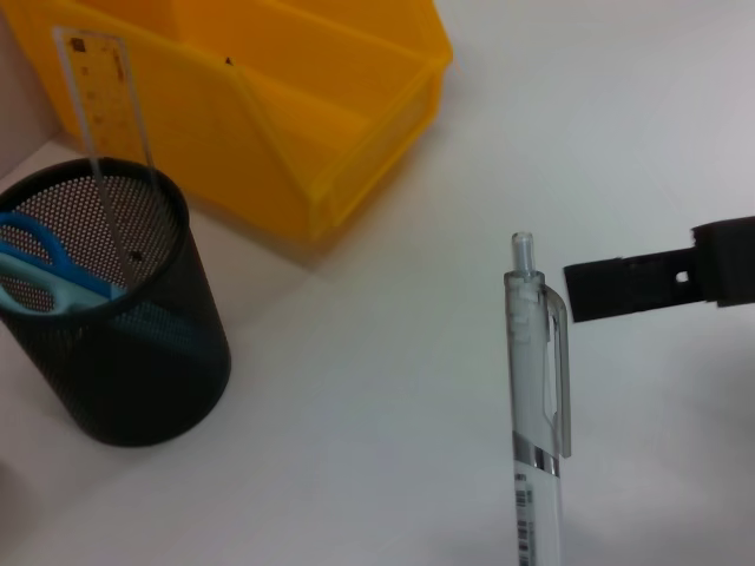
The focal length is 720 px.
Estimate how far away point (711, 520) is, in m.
0.301
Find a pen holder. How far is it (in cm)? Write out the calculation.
Location: (137, 364)
Endpoints: (64, 164), (147, 444)
Size in the image = √((147 - 64)² + (444 - 164)²) = 292 px
Physical size ≈ 12.6 cm
Distance = focal length × physical size / size in the image = 720 × 12.6 / 292 = 31.1 cm
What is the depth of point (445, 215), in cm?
41.0
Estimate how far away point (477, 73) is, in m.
0.488
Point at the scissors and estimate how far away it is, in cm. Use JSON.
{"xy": [77, 291], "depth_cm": 29.3}
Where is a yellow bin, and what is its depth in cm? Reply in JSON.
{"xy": [271, 130], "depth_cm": 31.9}
